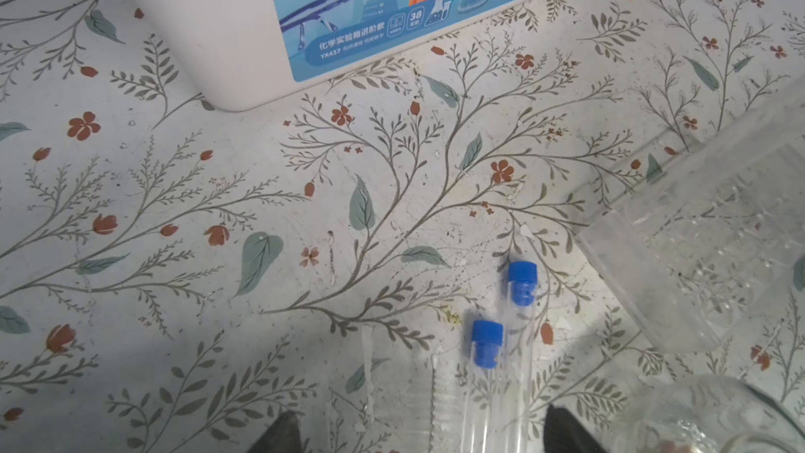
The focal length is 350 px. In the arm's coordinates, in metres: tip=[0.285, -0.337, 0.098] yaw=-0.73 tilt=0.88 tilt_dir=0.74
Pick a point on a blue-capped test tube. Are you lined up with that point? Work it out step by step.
Blue-capped test tube: at (493, 435)
Where the gripper would land if it went straight down: (399, 413)
Error right in the picture ≈ 0.046 m
Error up in the picture ≈ -0.010 m
Picture right, in the arm's axes = (cos(yaw), sin(yaw)) = (cos(-0.73), sin(-0.73)) = (0.745, -0.667)
Picture up, in the arm's axes = (-sin(yaw), cos(yaw)) = (0.667, 0.745)
Move = error right × picture right + error up × picture up = 0.046 × (0.745, -0.667) + (-0.010) × (0.667, 0.745) = (0.028, -0.038) m
Target = tip + move = (0.285, -0.337) + (0.028, -0.038) = (0.313, -0.375) m
Distance to move = √(0.028² + (-0.038)²) = 0.047 m
Lined up (within 0.02 m)? 0.047 ≥ 0.02, so no
